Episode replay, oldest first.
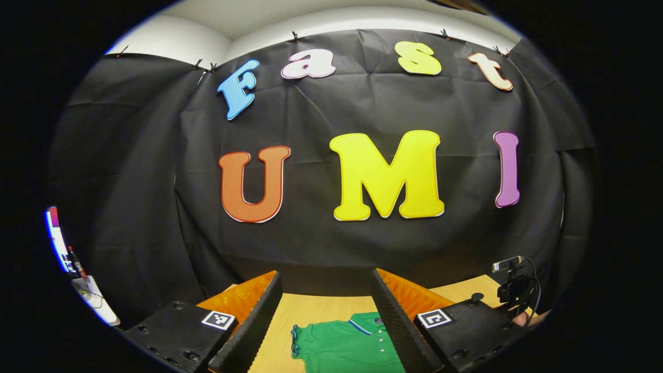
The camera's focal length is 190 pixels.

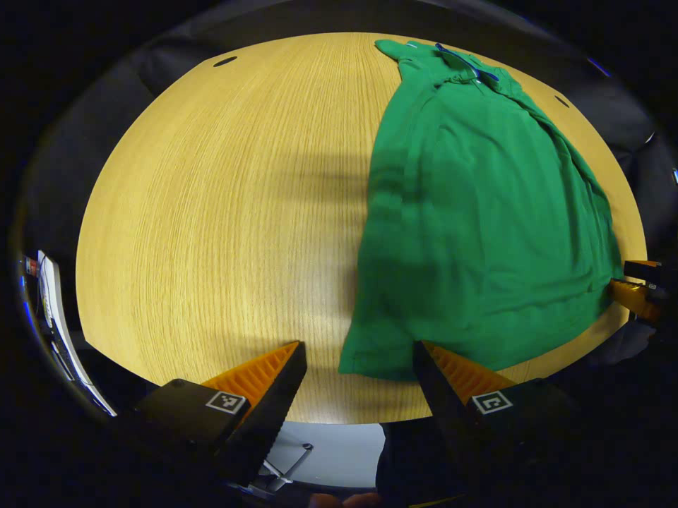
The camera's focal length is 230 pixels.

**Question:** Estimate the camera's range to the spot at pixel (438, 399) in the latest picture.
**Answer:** 87 mm.

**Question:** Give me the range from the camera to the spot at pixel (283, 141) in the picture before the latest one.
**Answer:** 599 mm.

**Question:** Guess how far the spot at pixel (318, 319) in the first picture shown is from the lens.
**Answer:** 420 mm.

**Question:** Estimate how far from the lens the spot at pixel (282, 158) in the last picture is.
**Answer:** 179 mm.

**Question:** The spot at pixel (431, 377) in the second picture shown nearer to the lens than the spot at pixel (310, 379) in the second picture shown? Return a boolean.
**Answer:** True

